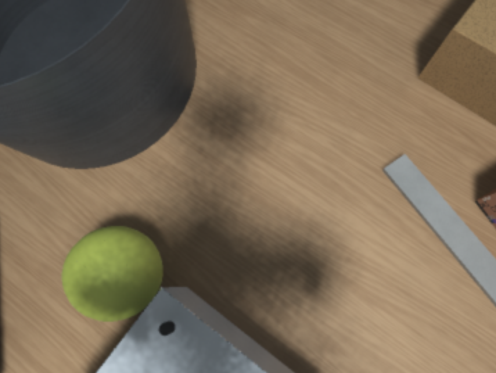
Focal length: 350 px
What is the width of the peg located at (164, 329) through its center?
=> 0.3 inches
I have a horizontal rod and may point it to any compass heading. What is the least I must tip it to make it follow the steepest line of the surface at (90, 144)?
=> 86°
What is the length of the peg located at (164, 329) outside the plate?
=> 0.4 inches
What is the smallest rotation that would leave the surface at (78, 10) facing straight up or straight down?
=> 0°
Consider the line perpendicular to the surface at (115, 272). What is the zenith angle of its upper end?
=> 25°
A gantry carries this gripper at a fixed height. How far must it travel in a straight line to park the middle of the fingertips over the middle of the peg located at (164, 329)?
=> 2.0 inches
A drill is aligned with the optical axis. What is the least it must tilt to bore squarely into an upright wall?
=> 73°
